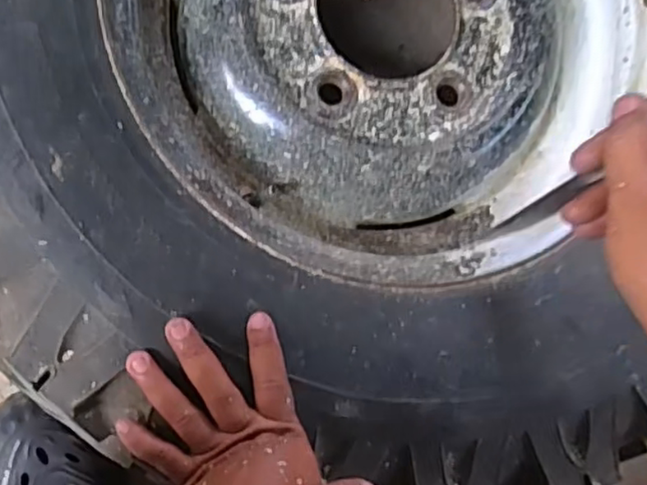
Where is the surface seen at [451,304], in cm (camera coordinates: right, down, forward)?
(8.7, 4.7, 48.7)

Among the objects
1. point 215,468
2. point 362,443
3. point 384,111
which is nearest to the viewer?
point 215,468

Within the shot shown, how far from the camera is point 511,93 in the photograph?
22.28 inches

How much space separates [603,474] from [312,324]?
239mm

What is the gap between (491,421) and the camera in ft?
1.52

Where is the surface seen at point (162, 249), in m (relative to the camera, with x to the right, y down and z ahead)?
(-0.105, 0.005, 0.414)

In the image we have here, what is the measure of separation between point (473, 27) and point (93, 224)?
35.6 centimetres

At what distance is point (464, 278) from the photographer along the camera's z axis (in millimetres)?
514

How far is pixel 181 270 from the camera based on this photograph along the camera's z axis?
41.5cm

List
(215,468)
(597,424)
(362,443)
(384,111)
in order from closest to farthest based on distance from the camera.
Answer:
(215,468) < (362,443) < (597,424) < (384,111)

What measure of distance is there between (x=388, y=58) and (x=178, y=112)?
0.30 m

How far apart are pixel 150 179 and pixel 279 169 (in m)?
0.12

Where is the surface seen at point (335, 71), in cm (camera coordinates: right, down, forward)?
(0.4, -12.9, 53.4)

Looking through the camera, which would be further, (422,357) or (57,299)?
(422,357)

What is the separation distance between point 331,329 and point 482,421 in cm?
12.0

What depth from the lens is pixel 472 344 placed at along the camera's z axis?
1.546ft

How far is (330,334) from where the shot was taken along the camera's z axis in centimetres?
44.3

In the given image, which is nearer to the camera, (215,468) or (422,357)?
(215,468)

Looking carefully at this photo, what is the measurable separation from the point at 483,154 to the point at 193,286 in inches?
10.23

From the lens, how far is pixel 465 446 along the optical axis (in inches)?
17.95

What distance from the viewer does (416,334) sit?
0.47 metres

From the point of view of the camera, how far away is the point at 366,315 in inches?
18.21

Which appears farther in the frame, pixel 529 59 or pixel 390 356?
pixel 529 59
